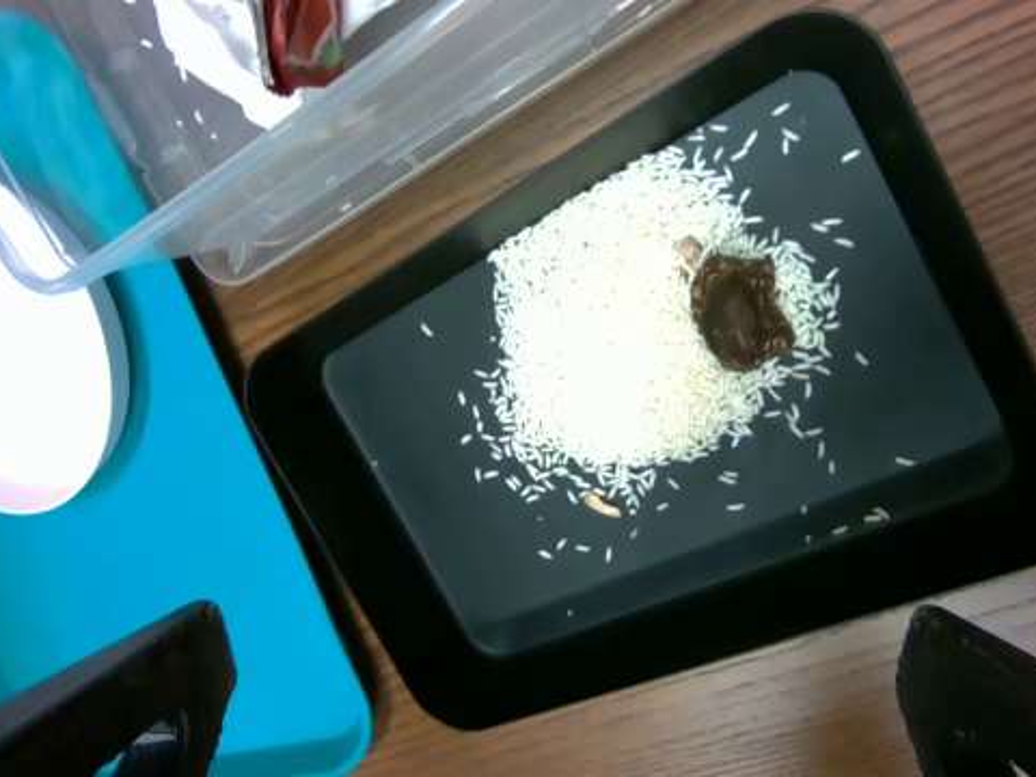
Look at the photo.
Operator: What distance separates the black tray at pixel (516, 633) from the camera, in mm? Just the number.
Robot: 331
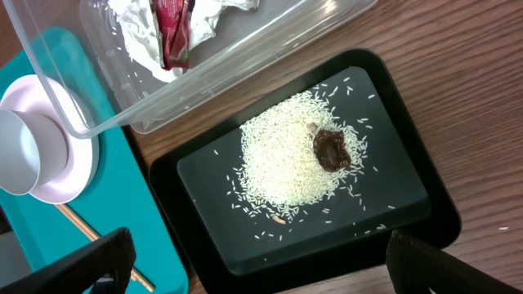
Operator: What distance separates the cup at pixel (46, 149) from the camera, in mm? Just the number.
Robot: 352
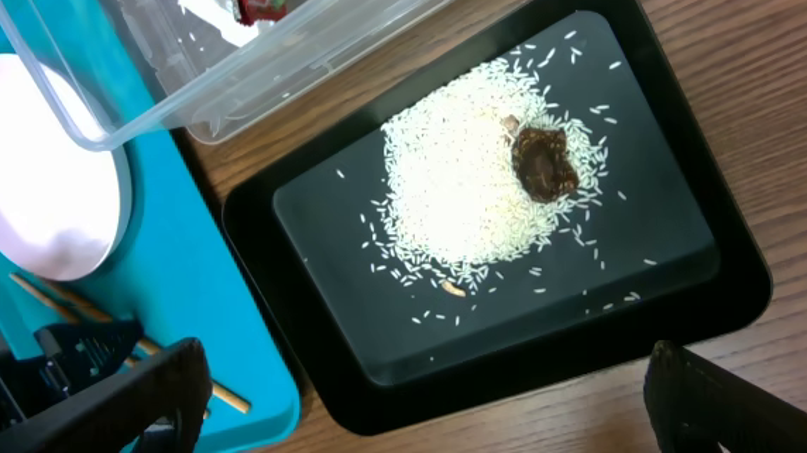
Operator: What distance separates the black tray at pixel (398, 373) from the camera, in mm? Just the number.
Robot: 332
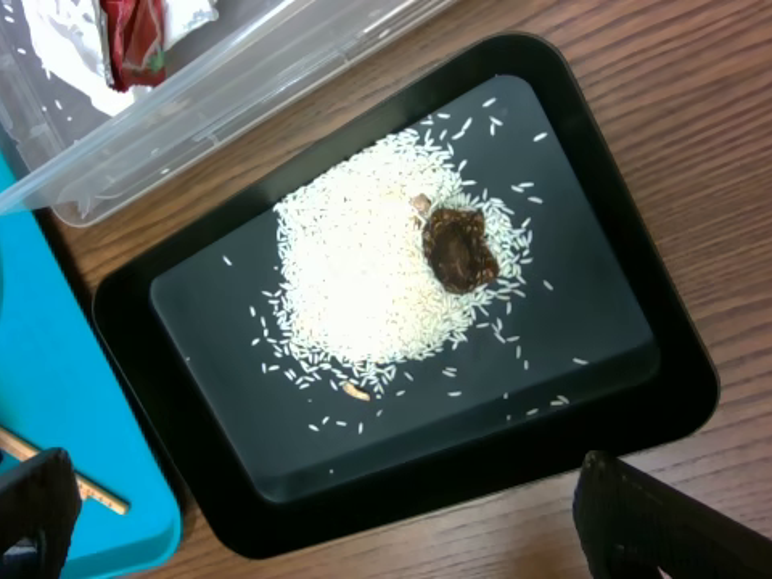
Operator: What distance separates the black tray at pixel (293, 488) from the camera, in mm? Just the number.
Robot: 332
